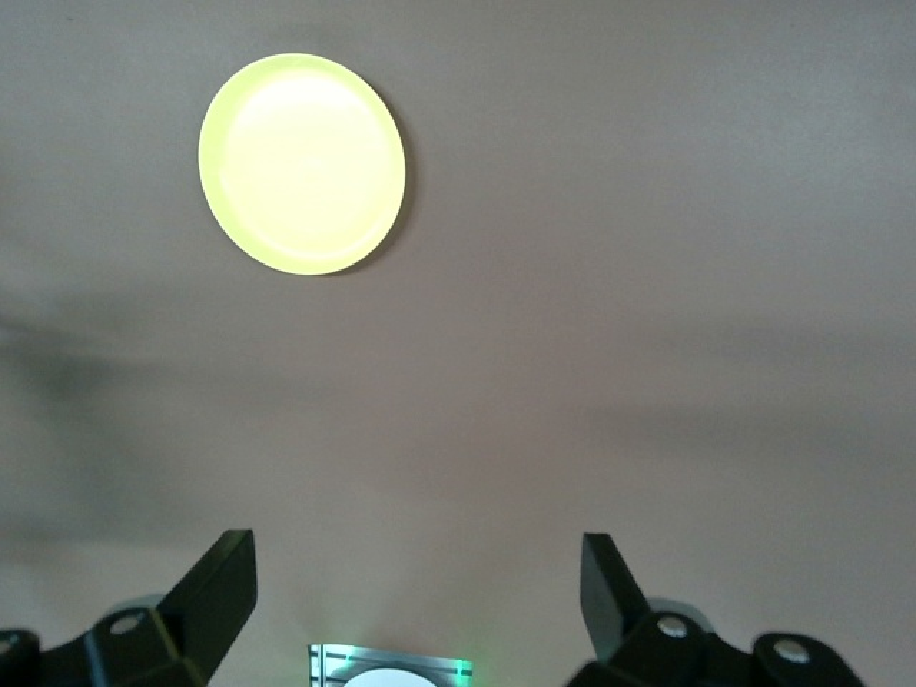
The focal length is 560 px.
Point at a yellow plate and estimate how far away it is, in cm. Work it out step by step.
Location: (304, 163)
Opposite edges: (223, 85), (380, 242)
Span in the image = sqrt((380 - 223)^2 + (242 - 85)^2) = 222 px
True span: about 18.6 cm
Distance = focal length * true span / span in the image = 560 * 18.6 / 222 = 46.9 cm
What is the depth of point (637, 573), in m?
0.59
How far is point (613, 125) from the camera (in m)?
0.47
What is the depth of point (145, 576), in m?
0.64
